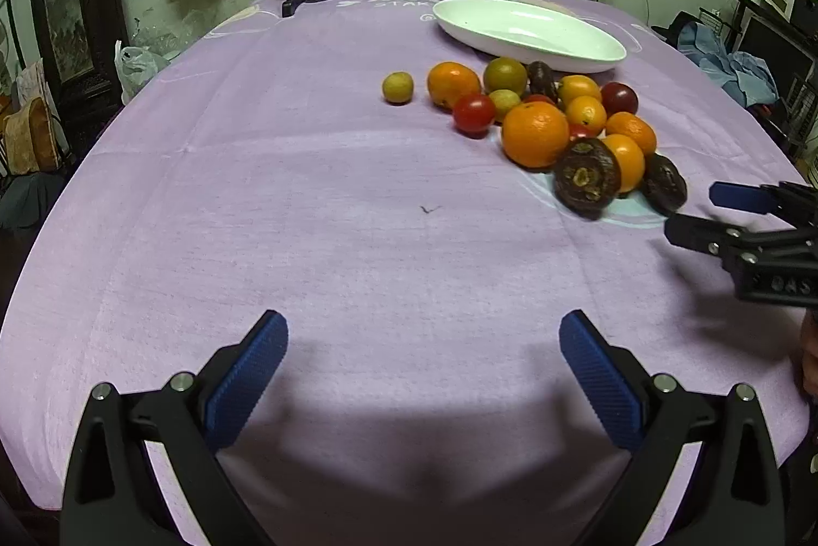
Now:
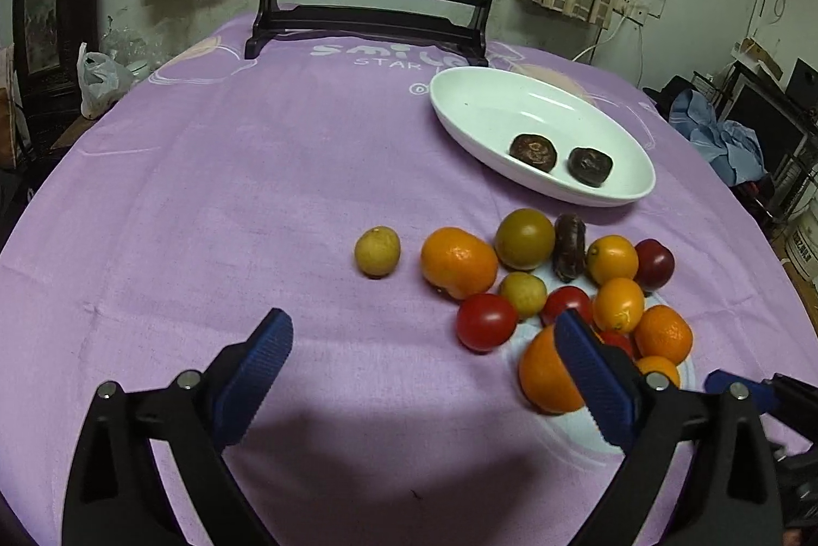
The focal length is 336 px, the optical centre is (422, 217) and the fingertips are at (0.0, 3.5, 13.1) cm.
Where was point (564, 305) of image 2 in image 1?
[533, 101]
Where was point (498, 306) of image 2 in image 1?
[480, 98]
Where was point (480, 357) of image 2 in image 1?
[474, 139]
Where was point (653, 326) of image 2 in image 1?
[615, 121]
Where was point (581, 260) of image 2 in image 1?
[550, 89]
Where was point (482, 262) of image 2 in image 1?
[468, 78]
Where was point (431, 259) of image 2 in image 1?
[433, 79]
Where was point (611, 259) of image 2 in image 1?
[575, 88]
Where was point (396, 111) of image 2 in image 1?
[410, 30]
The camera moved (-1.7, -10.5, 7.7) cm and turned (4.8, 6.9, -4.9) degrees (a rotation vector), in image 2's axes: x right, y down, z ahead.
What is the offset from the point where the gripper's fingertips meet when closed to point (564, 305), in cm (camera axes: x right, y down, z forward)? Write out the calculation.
Match in image 1: (533, 101)
Lens distortion: too large to triangulate
Estimated depth ≈ 16.6 cm
Right of the camera ≈ 7.7 cm
Down from the camera ≈ 4.8 cm
Offset = (right, down, depth) - fingertips = (7.7, 4.8, 16.6) - (0.0, 3.5, 13.1) = (7.7, 1.3, 3.5) cm
Is that point where the fingertips would close? no
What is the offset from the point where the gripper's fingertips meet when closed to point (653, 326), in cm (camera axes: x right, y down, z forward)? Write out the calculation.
Match in image 1: (615, 121)
Lens distortion: too large to triangulate
Estimated depth ≈ 15.7 cm
Right of the camera ≈ 13.8 cm
Down from the camera ≈ 6.5 cm
Offset = (right, down, depth) - fingertips = (13.8, 6.5, 15.7) - (0.0, 3.5, 13.1) = (13.8, 3.0, 2.6) cm
Is that point where the fingertips would close? no
